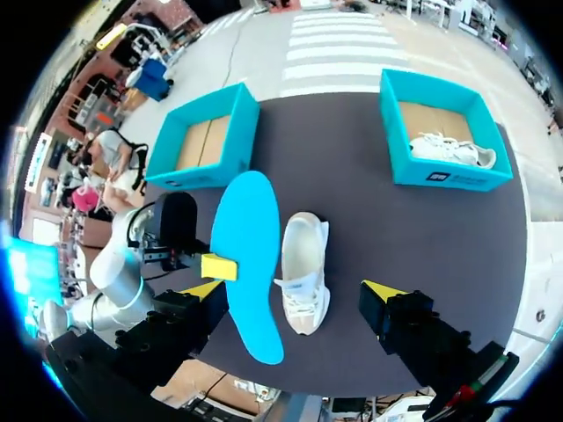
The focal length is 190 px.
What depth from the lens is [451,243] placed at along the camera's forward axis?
0.360 metres

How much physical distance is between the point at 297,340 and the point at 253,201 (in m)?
0.419

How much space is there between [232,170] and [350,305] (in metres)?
0.452

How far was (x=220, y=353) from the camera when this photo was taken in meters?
0.457

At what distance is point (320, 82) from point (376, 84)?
1.815ft

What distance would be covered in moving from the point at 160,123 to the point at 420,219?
3231 millimetres

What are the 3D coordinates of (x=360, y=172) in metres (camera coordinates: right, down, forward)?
(0.174, -0.114, 0.455)

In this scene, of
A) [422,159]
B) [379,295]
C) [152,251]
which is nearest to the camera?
[379,295]

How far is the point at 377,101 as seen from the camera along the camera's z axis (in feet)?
1.547

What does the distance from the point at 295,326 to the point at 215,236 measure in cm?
30.0

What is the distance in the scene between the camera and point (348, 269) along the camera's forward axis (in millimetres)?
423

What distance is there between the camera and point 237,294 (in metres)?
0.190

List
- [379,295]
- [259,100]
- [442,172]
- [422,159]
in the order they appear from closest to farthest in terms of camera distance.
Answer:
[379,295] → [422,159] → [442,172] → [259,100]

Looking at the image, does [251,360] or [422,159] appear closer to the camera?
[422,159]

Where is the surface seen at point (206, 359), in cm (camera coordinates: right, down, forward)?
(-31.6, 51.5, 46.4)

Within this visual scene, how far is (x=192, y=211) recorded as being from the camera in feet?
0.814

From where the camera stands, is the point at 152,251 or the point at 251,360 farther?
the point at 251,360

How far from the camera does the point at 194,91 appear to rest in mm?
1944

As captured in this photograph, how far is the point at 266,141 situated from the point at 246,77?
192.1cm

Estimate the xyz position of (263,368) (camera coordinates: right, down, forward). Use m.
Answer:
(-0.093, 0.465, 0.418)

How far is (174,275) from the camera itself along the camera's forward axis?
1.792ft

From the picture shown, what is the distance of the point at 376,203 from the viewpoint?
17.01 inches

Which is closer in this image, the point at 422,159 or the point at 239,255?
the point at 239,255
